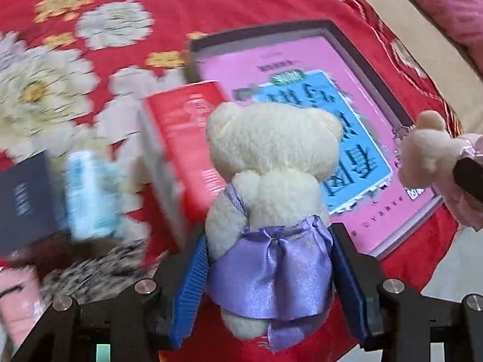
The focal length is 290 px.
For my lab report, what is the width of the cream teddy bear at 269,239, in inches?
My estimate is 1.8 in.
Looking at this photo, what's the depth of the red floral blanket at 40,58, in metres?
It's roughly 0.278 m from the lens.
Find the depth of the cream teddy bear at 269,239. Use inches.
It's roughly 3.7 in from the lens.
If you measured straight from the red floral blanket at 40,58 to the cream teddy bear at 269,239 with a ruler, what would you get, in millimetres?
They're about 387 mm apart.
